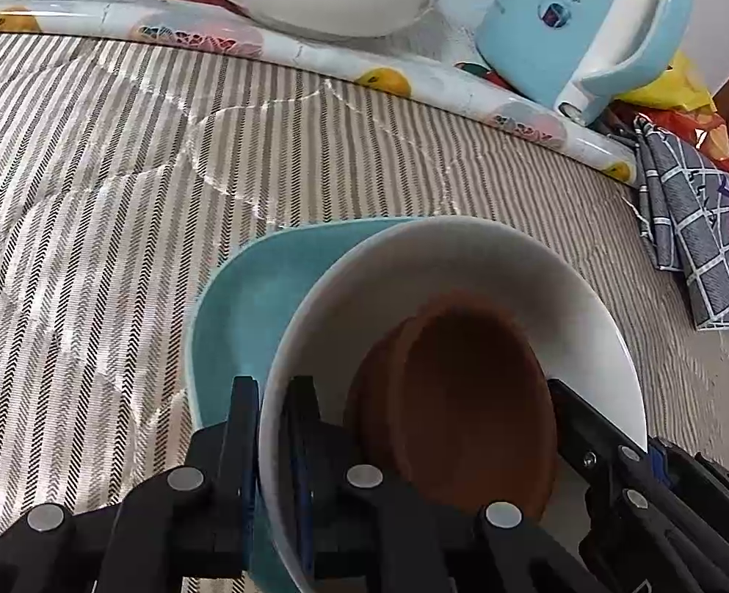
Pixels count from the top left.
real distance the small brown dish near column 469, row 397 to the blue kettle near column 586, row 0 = 34.3 cm
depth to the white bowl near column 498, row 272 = 14.3 cm
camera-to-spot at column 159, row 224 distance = 18.3 cm
